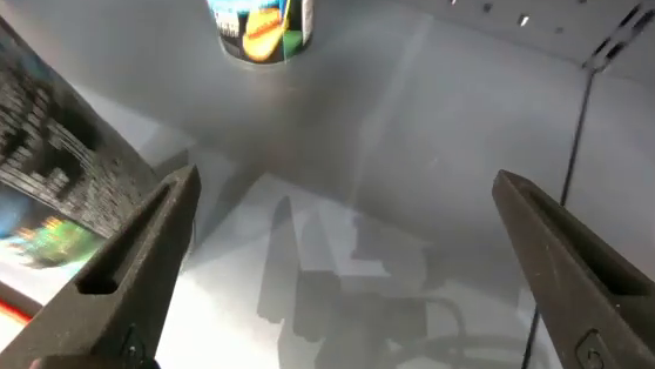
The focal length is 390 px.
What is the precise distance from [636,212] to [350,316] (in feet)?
0.596

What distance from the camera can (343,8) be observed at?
297mm

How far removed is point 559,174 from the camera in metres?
0.241

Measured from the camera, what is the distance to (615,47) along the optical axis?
237 mm

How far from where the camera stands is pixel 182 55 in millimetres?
283

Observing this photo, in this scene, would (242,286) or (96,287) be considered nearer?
(96,287)

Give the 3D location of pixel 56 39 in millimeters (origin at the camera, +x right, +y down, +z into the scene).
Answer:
(-204, -109, 290)

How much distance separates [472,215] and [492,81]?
0.104 m

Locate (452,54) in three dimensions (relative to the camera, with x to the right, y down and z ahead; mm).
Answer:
(90, -93, 281)

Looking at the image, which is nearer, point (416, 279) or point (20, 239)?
point (20, 239)

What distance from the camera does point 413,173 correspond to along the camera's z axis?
0.240 m

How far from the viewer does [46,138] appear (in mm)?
111

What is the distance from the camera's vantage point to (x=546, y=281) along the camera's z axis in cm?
9.7

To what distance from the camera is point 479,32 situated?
267 mm

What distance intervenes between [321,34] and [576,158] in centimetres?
19.3

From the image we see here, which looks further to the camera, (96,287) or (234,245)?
(234,245)

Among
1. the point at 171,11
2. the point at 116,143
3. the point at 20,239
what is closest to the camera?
the point at 20,239

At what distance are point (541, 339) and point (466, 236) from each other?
0.063 metres

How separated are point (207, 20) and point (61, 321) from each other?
27.9 cm

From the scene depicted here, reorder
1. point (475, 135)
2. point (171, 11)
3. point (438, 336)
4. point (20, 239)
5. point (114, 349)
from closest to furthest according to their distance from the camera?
point (114, 349)
point (20, 239)
point (438, 336)
point (475, 135)
point (171, 11)

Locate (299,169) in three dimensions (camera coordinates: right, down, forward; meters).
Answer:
(-0.017, -0.009, 0.240)

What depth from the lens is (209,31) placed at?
0.964 feet

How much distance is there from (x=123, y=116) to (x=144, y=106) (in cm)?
1.5
